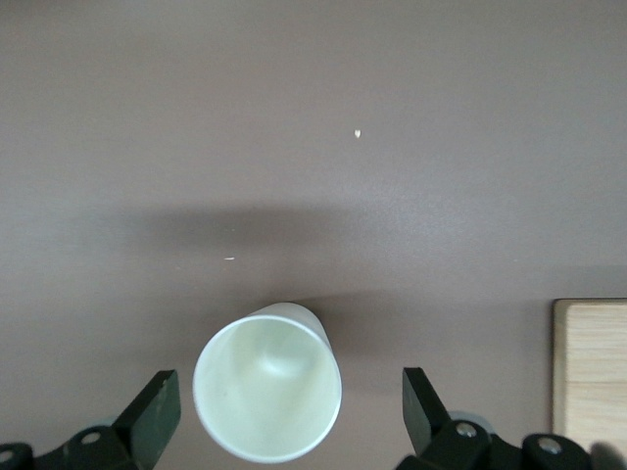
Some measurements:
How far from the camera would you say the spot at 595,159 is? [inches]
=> Close to 10.2in.
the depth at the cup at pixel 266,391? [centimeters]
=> About 24.2cm.
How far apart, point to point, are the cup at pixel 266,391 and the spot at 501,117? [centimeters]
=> It comes to 24.2cm.
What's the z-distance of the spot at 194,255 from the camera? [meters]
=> Approximately 0.273m.
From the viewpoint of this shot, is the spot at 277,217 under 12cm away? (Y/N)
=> N
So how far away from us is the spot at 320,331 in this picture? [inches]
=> 8.9in from the camera.
